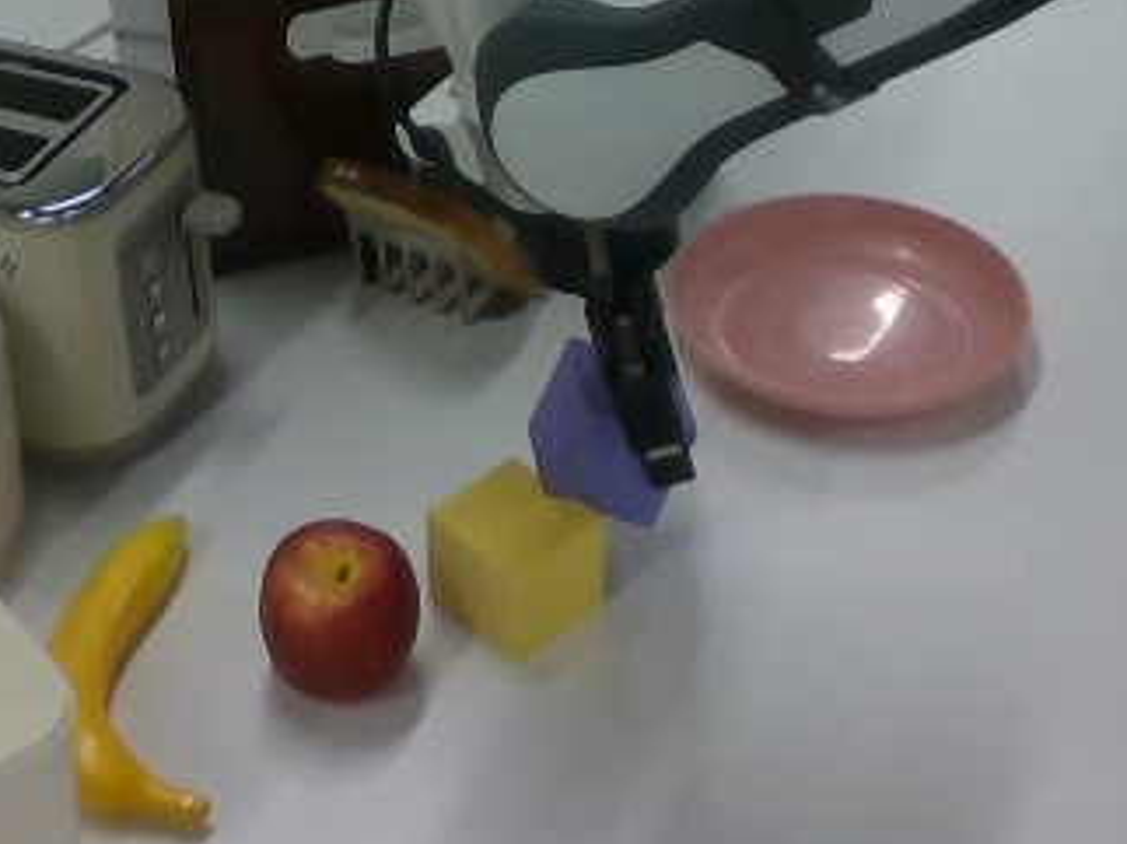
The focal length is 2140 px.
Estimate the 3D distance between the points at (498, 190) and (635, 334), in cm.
9.5
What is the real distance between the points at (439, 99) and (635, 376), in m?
0.16
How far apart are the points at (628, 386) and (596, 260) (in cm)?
5.9
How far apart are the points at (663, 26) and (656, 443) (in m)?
0.30
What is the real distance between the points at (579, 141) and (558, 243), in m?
0.19
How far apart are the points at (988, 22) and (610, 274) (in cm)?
29.8
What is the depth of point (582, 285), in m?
0.98
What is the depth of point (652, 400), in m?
0.98
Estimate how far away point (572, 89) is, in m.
0.78
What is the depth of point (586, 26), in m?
0.78
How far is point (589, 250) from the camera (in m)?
0.96
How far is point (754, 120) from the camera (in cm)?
75.7
